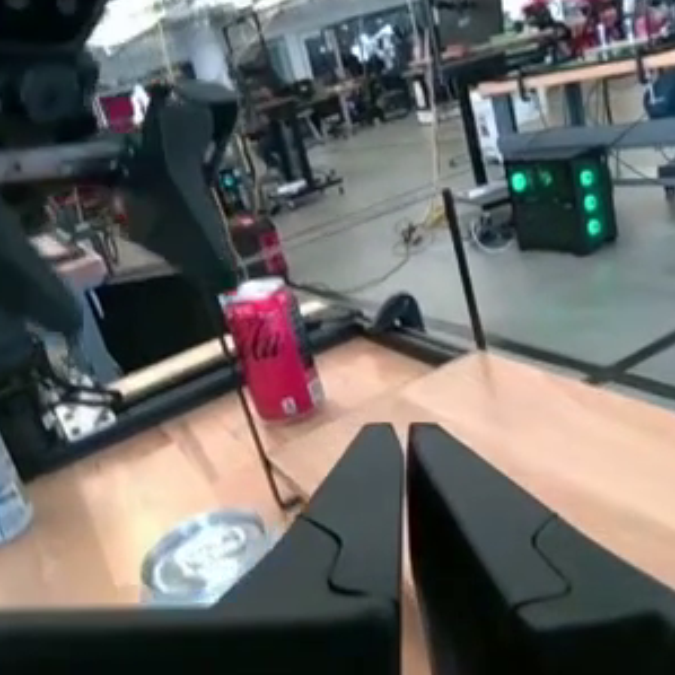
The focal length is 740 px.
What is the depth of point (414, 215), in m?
4.44
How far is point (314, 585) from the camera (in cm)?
6.3
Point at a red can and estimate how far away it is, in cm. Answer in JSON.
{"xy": [260, 305], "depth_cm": 62.7}
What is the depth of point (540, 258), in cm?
375.8
